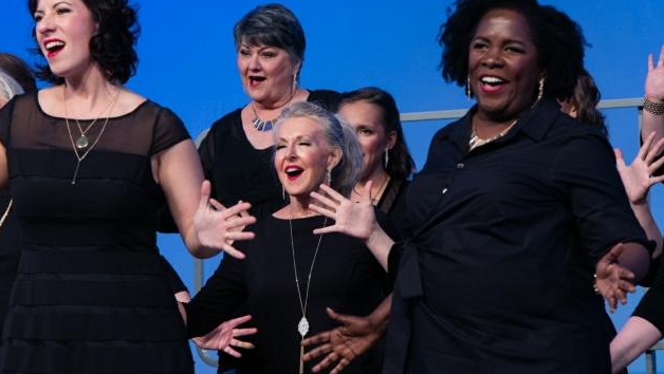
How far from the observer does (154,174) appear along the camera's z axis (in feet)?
25.5

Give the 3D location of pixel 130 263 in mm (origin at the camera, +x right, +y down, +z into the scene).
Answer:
(-474, 181, 7567)

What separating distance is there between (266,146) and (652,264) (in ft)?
6.05

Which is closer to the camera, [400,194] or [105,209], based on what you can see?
[105,209]

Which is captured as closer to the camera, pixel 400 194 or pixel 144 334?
pixel 144 334

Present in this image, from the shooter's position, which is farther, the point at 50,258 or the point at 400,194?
the point at 400,194

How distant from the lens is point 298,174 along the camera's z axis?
9117 mm

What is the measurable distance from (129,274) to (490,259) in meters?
0.95

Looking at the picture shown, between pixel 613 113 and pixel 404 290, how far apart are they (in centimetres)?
440

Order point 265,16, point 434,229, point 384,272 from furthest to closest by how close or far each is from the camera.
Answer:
point 265,16 → point 384,272 → point 434,229

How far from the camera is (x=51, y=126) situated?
7713 millimetres

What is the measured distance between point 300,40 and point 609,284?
4.42m

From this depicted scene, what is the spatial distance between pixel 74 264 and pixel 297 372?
1421mm

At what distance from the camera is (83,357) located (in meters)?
7.48

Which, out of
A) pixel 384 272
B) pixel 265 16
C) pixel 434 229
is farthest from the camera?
pixel 265 16

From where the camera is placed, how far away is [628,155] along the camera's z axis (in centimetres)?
1158

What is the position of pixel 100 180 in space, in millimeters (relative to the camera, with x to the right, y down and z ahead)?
(-543, -16, 7543)

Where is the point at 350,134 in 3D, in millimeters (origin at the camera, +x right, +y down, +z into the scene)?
(54, -153, 9375)

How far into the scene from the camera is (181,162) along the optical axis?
7.76 m

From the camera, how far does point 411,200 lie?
762cm

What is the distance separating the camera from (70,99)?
25.8ft

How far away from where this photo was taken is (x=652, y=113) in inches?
388

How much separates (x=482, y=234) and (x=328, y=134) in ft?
6.95
